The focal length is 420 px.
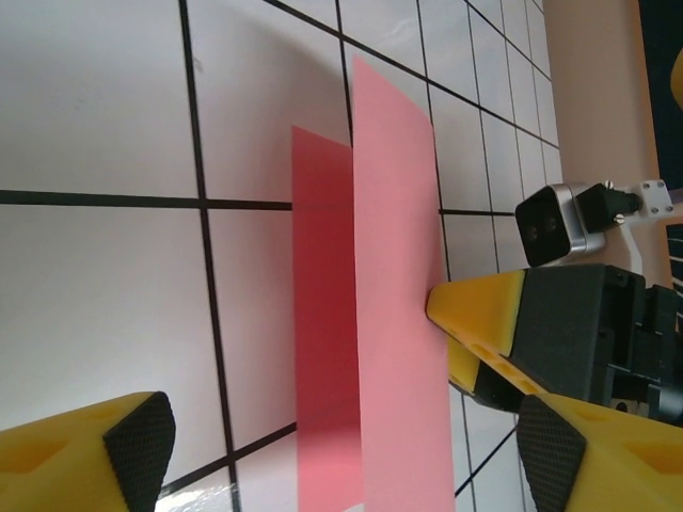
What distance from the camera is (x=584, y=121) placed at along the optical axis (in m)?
0.643

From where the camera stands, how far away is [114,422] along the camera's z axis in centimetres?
7.4

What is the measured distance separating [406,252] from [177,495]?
0.125m

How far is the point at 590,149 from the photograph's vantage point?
2.100 feet

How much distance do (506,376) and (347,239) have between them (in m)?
0.103

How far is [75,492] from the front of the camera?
6.2 centimetres

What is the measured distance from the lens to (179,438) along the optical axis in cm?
14.9

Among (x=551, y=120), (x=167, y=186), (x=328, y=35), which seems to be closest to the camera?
(x=167, y=186)

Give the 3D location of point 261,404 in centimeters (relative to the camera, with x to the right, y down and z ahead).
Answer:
(-3.3, 6.2, 17.7)

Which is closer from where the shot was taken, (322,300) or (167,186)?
(167,186)

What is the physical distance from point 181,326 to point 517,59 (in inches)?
19.91

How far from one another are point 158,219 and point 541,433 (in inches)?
5.27

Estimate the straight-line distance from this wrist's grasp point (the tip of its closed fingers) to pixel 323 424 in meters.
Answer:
0.119

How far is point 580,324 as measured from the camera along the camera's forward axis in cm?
16.0

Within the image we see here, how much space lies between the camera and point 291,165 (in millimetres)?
202

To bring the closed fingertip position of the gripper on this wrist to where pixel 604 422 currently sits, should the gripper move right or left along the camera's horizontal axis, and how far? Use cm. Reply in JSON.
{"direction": "right", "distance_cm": 4.5}

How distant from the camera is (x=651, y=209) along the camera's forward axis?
0.213m

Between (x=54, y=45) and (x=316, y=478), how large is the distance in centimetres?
19.7

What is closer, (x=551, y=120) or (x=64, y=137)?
(x=64, y=137)

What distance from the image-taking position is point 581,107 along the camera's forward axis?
64.4 centimetres

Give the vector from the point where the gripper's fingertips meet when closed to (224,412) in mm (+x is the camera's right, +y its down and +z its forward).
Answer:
(-46, 26, 70)

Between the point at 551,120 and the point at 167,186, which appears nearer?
the point at 167,186

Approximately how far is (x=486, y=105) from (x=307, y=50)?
249 millimetres

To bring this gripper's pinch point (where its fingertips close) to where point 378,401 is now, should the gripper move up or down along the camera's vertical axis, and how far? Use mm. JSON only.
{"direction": "down", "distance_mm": 18}

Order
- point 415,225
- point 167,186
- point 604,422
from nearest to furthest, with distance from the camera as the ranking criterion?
point 604,422
point 167,186
point 415,225

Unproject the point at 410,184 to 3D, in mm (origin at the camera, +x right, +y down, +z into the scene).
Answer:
(32, -34, 191)

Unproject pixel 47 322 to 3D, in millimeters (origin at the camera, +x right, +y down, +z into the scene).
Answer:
(-85, 19, 122)
